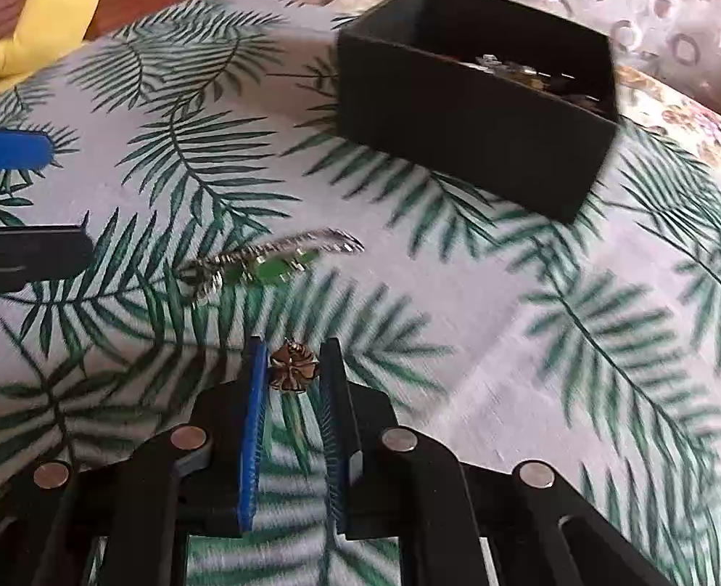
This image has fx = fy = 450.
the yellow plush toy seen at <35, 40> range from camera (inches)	15.3
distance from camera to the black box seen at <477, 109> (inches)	6.6
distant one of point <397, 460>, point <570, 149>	point <570, 149>
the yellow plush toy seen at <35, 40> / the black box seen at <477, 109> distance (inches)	22.2
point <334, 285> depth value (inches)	6.3
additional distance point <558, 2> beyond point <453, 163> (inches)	51.5
